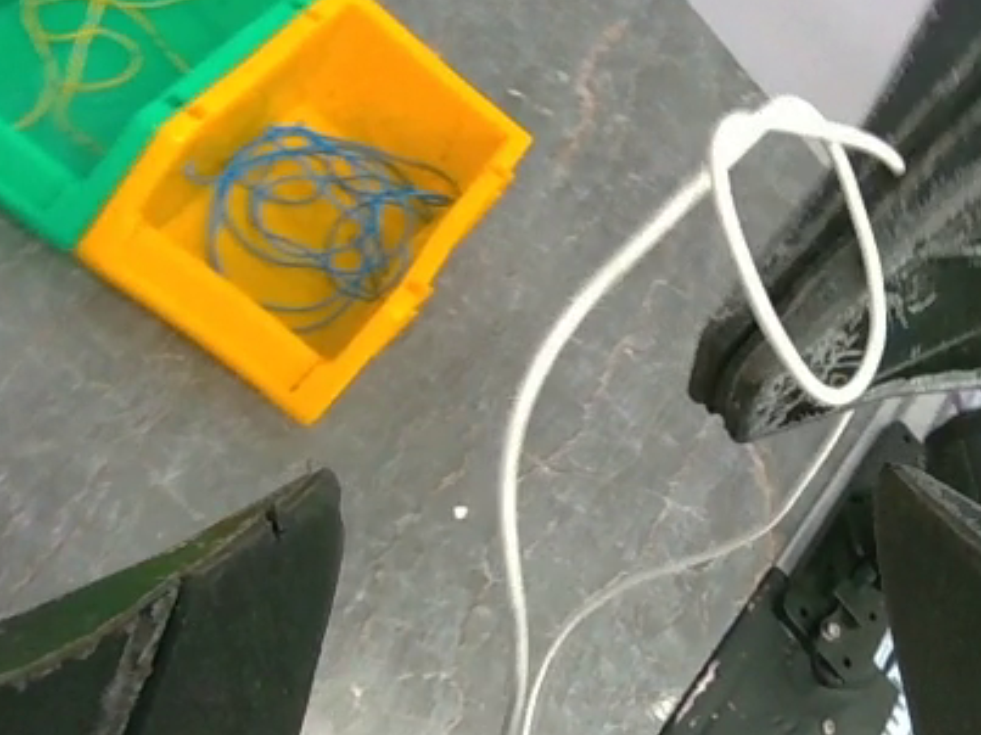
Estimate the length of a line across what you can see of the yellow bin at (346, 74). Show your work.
Actual size ≈ 12.1 cm
Opposite edges: (191, 103), (432, 281)
Size in the image = √((432 - 191)² + (281 - 103)²) = 300 px
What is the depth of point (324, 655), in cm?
40.5
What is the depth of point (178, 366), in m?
0.422
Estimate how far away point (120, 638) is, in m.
0.083
